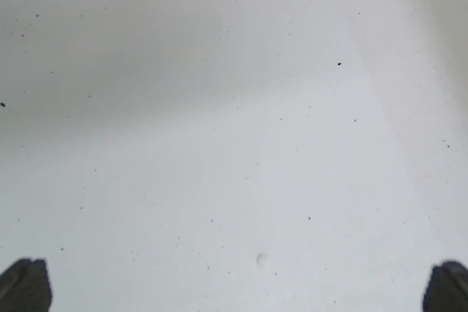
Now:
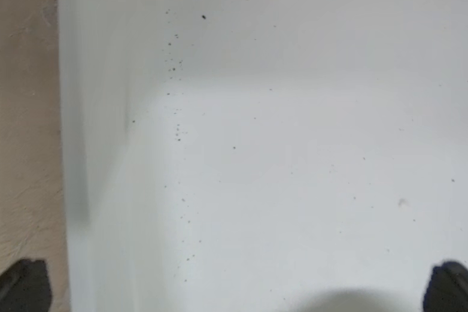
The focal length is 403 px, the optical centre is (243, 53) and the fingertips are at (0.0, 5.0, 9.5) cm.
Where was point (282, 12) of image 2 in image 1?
[98, 78]
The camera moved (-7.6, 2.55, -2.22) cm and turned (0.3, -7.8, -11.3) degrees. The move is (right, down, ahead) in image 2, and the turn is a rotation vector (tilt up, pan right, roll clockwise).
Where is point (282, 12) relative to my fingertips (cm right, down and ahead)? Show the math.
In image 1: (98, 78)
Lens distortion: small
With the camera's turn undone = (98, 78) rotated by (-0.3, 7.8, 11.3) degrees = (155, 57)
Parallax in x = 155 - 282 = -127 px
Pixels from centre = 155 - 243 = -88 px
Depth = (focal length * move right - pixels from centre * move ahead) / parallax = (403 * (-7.6) - (-88) * (-2.22)) / (-127) = (-3062.8 - 195.36) / (-127) = -3258.16 / (-127) = 25.7 cm
Right of the camera ~ 2.5 cm
Down from the camera ~ -2.4 cm
From the fingertips = (right, down, depth) - fingertips = (2.5, -2.4, 25.7) - (0.0, 5.0, 9.5) = (2.5, -7.4, 16.2) cm
Would closing now pinch that exact spot? no
